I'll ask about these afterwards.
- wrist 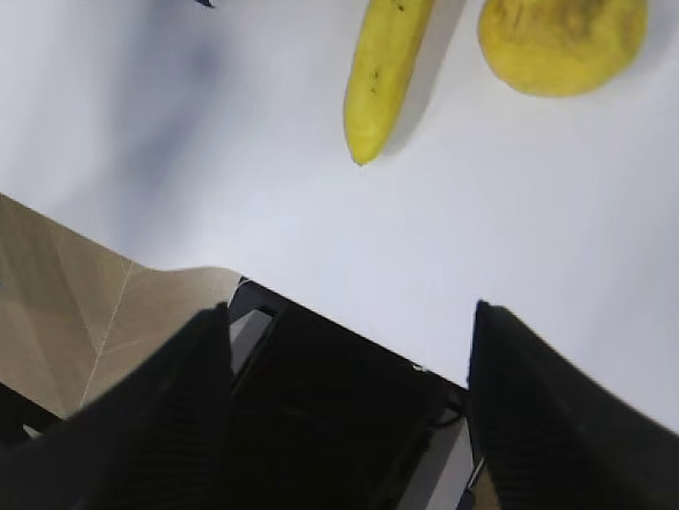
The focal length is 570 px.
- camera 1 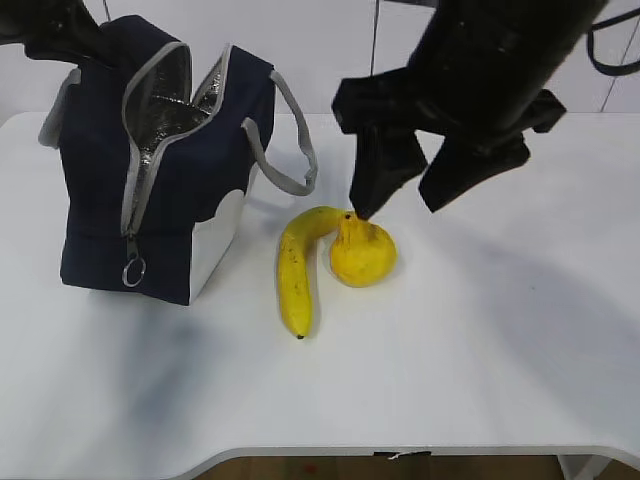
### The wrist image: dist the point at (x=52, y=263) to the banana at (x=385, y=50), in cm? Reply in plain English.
~132 cm

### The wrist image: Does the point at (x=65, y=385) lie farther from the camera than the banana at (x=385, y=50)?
yes

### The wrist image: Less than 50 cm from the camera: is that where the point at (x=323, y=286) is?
yes

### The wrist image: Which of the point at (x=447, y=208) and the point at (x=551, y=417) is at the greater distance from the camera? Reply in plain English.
The point at (x=447, y=208), by depth.

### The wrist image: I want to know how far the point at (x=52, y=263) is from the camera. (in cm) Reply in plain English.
Roughly 138 cm from the viewpoint.

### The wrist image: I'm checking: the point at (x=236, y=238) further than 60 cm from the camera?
no

